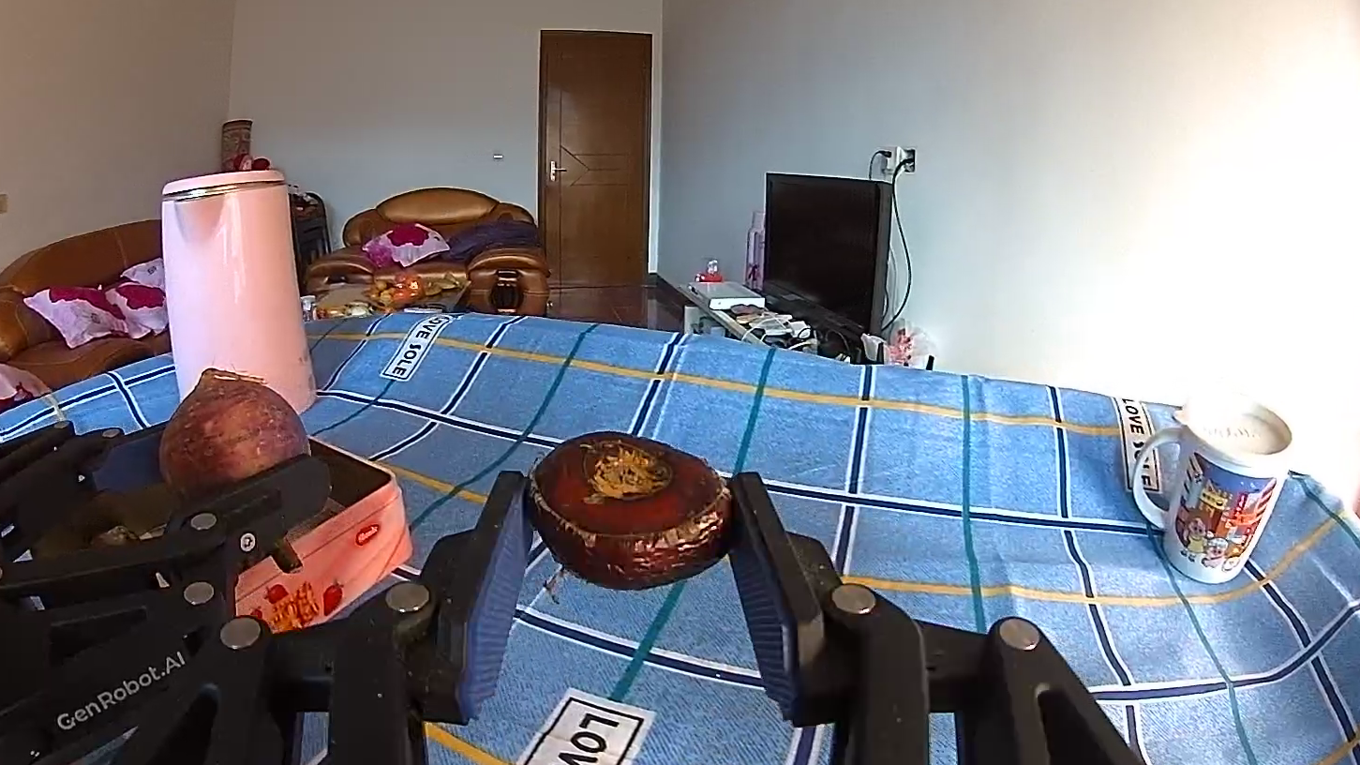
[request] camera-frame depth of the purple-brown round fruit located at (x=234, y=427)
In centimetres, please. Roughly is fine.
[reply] 13
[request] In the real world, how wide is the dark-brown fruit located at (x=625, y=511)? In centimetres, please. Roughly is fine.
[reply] 4
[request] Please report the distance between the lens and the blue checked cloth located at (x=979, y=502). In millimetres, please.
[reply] 309
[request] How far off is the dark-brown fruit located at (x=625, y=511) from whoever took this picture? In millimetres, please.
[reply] 104
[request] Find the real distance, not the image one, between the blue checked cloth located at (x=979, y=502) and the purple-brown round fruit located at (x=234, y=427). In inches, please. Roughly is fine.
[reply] 15
